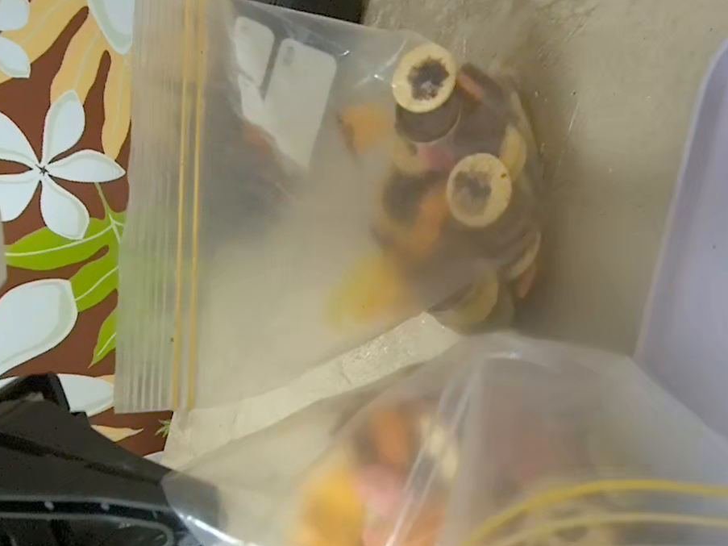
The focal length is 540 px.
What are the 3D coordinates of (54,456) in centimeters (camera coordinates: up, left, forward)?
(-5.4, 9.7, 17.3)

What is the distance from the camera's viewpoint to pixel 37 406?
196 millimetres

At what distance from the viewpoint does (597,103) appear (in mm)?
259

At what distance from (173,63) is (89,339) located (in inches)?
20.42

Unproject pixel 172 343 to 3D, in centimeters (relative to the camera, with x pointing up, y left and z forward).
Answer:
(-2.5, 7.1, 20.7)

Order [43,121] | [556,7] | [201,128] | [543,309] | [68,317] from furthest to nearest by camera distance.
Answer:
[68,317] → [43,121] → [556,7] → [543,309] → [201,128]

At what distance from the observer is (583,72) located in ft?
0.882

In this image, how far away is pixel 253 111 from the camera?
0.828ft

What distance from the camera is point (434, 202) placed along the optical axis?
0.259 m

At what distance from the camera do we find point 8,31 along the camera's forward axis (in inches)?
21.66

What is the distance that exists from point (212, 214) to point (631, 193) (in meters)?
0.180

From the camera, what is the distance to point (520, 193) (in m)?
0.242

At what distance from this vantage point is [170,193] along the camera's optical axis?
0.220m

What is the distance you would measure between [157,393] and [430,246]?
0.132 m

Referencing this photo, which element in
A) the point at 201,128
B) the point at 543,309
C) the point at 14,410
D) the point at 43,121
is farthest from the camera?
the point at 43,121

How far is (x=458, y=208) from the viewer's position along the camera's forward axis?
0.250 metres

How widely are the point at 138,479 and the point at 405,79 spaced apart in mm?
191

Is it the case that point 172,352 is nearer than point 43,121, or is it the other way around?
point 172,352

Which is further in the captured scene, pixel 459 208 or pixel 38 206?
pixel 38 206

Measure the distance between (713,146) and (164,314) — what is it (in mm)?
220

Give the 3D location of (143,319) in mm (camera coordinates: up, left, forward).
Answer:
(-17, 82, 207)

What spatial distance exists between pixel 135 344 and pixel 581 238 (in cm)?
19.8
